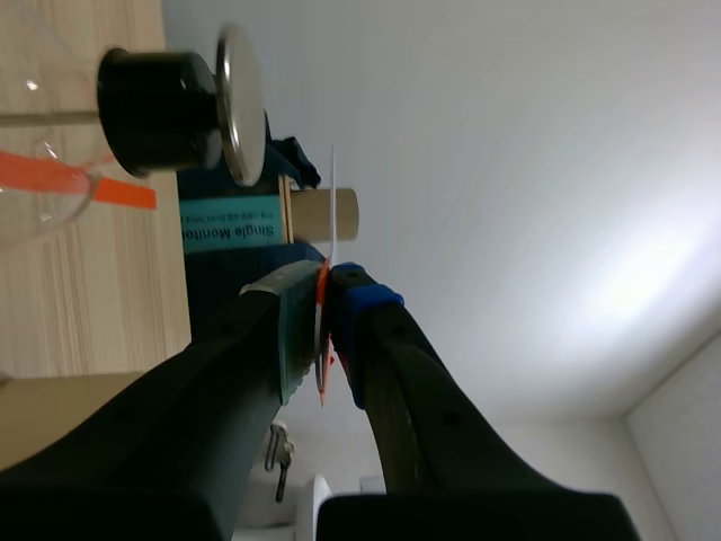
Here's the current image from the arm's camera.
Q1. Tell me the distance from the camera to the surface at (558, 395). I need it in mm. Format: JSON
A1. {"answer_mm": 2107}

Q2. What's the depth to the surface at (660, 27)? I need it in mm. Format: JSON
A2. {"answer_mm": 825}

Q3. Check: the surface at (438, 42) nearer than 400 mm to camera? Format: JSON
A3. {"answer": false}

